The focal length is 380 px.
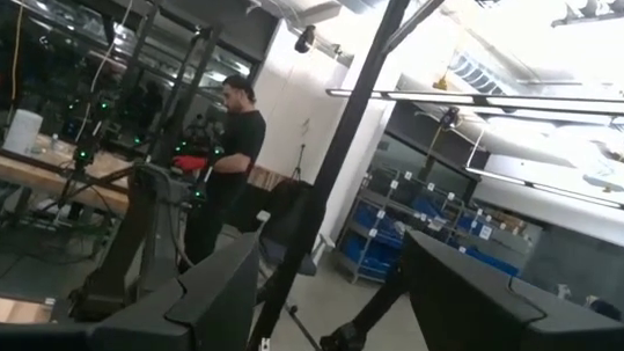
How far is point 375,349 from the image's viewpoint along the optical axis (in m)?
3.23

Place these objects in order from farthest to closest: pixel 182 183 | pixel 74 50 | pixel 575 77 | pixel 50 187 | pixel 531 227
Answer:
pixel 531 227
pixel 74 50
pixel 575 77
pixel 50 187
pixel 182 183

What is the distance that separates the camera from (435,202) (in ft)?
17.08

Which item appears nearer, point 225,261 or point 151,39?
point 225,261

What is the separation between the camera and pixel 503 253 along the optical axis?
5.30 m

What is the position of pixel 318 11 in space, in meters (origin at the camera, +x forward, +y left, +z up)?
(4.222, -0.075, 1.837)

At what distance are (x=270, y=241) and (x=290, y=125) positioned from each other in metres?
2.16

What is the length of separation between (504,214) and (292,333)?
151.92 inches

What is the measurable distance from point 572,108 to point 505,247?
3523mm

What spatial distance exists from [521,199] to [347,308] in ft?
9.93

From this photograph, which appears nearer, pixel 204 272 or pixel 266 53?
pixel 204 272

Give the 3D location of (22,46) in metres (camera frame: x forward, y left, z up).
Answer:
(3.685, 2.921, 1.297)

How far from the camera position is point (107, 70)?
404.9 cm

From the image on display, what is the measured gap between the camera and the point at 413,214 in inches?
197.92

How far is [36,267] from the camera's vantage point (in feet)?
7.10

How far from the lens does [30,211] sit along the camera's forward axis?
259.4cm

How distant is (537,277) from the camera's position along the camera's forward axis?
197.98 inches

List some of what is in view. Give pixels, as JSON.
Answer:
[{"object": "person", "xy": [232, 154]}]
